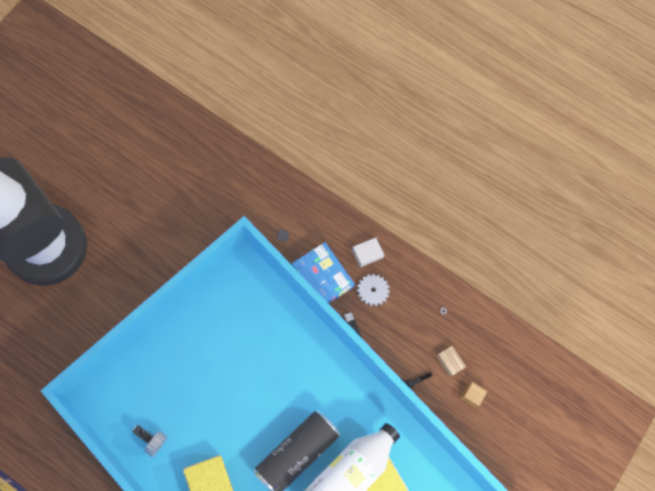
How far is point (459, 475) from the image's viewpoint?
1076 millimetres

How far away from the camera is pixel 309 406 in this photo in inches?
42.62

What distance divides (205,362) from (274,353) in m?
0.110

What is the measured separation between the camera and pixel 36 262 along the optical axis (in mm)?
1056

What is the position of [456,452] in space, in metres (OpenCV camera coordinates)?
(0.189, 0.304, 1.033)

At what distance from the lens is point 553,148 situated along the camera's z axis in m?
2.198

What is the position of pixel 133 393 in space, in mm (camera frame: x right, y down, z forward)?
(-303, 231, 1059)

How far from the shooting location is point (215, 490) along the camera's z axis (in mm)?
998

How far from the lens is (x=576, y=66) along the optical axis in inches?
90.18

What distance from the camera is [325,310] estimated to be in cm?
105.7

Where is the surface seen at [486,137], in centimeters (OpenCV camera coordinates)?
(47.8, -32.6, 218.8)

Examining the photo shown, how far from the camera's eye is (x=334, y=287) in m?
1.119

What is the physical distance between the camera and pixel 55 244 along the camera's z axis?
104.5cm
